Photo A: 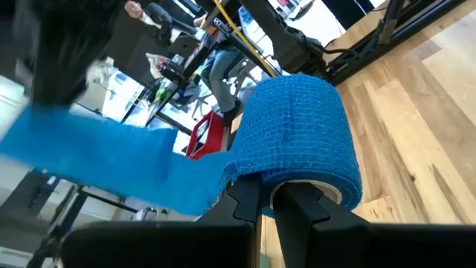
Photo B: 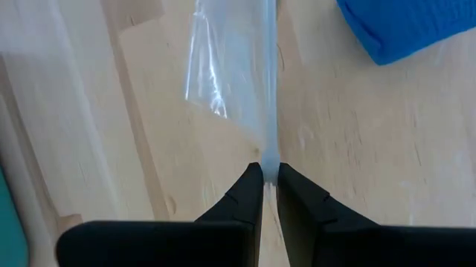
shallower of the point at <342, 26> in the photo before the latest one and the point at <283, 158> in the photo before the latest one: point at <283, 158> in the photo before the latest one
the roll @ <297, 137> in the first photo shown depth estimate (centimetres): 9.2
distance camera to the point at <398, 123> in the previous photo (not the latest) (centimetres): 41.9
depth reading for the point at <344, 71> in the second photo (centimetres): 15.7
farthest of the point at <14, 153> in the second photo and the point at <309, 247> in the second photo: point at <14, 153> in the second photo
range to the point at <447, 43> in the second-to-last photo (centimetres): 42.1
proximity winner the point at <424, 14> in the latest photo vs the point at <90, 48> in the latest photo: point at <424, 14> in the latest photo
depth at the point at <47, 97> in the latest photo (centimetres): 20.3
